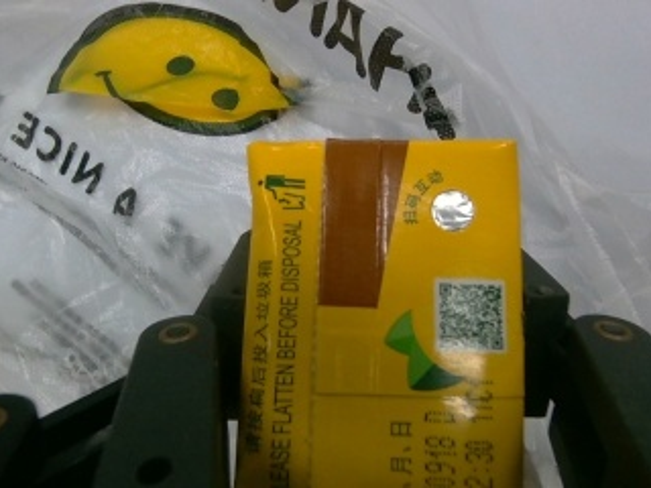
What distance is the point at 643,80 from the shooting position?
16.7 centimetres

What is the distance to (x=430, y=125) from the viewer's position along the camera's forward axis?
14.6 cm

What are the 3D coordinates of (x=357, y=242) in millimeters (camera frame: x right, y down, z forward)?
(5, 0, 72)

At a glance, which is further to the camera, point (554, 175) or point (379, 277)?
point (554, 175)

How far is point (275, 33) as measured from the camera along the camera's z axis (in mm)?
183

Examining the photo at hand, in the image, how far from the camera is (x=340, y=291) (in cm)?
7.1

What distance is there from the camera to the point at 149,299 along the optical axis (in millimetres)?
178

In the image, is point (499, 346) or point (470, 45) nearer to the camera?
point (499, 346)

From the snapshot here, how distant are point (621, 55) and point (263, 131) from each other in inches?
5.79

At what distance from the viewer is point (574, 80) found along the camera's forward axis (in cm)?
17.1

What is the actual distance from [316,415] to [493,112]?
12.7 cm

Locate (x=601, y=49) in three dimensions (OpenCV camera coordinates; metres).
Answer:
(0.111, -0.078, 0.171)

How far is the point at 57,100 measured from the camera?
7.83 inches

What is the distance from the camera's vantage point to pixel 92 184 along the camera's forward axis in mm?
191

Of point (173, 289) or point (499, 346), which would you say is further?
point (173, 289)

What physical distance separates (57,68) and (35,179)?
0.051 meters

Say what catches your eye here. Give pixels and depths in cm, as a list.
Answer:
- yellow drink carton (383,314): 7.0 cm
